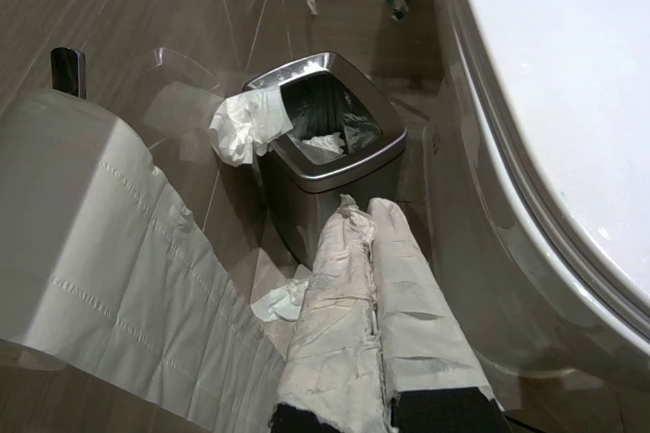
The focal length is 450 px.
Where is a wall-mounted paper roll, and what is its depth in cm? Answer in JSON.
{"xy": [66, 268], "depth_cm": 16.3}
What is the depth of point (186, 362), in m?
0.27
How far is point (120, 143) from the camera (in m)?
0.19
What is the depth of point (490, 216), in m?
0.44
